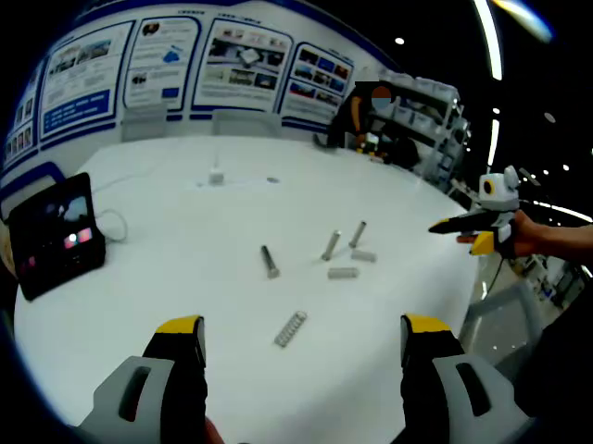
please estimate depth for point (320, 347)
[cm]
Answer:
19.9 cm
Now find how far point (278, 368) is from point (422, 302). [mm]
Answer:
282 mm
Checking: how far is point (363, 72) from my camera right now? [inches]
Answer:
83.9 in
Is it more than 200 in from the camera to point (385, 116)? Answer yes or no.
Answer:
no
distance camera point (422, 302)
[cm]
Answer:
29.4 cm
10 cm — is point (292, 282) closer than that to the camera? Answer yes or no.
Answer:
no
